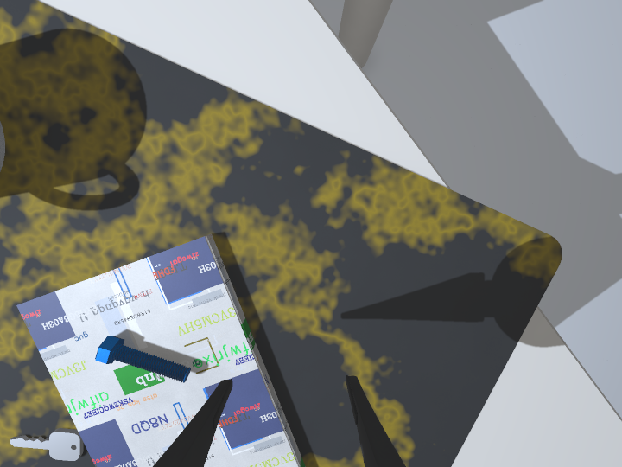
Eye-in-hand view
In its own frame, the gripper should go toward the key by 17 cm to the left and 9 cm down.
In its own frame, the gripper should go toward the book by 8 cm to the left and 1 cm up.
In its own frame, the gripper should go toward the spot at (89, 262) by 14 cm to the left and 5 cm up.
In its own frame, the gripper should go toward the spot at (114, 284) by 12 cm to the left and 3 cm up.
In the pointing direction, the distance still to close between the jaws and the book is 6 cm.
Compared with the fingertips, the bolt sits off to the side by 10 cm to the left.
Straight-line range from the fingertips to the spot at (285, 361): 7 cm.
